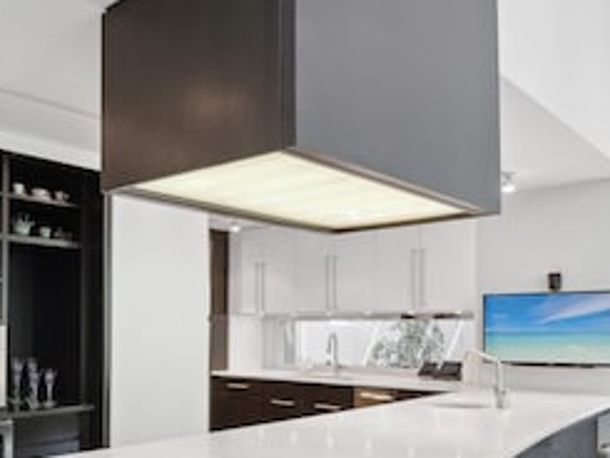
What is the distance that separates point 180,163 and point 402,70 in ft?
2.46

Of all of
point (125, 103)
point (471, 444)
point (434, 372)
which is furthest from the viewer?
point (434, 372)

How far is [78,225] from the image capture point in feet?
13.0

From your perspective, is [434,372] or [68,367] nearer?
[68,367]

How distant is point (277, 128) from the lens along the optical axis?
1.78 meters

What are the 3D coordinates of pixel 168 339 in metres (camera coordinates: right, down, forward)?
(-0.85, 0.69, 4.11)

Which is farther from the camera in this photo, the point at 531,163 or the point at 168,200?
the point at 531,163

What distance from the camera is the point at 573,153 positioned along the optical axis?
4319 millimetres

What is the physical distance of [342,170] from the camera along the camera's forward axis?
2.06 metres

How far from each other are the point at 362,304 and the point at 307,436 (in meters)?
3.50

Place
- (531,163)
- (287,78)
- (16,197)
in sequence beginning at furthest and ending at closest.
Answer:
(531,163), (16,197), (287,78)

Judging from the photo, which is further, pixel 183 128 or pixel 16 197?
pixel 16 197

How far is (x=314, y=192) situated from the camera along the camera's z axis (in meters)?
2.41

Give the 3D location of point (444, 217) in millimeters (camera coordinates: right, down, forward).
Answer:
(509, -26, 2945)

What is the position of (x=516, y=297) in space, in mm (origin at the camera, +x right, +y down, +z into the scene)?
(1363, 504, 5134)

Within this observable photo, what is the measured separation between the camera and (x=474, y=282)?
571 cm

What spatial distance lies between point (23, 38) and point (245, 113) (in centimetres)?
105

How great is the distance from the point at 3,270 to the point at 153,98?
68.6 inches

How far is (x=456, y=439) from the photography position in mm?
2842

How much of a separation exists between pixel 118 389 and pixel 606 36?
347 centimetres

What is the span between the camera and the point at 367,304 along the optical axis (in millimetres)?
6210

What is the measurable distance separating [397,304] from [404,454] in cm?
364

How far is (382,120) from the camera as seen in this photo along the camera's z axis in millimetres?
2163
